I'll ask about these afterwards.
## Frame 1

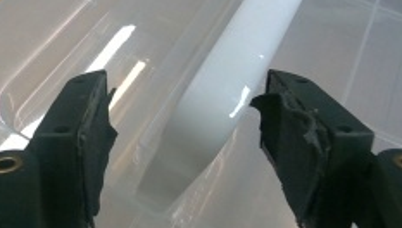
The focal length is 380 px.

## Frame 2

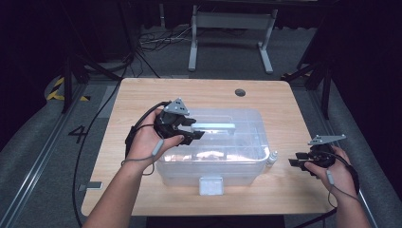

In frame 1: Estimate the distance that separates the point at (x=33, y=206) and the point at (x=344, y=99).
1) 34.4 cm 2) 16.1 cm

1

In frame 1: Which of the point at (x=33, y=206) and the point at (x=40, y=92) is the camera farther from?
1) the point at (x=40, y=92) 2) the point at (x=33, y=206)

1

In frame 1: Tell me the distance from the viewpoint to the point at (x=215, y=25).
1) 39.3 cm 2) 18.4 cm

1

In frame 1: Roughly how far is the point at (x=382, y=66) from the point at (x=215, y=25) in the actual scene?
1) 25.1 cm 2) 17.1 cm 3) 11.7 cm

2

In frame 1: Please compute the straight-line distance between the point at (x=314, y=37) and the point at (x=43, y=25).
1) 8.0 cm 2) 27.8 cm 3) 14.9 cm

2

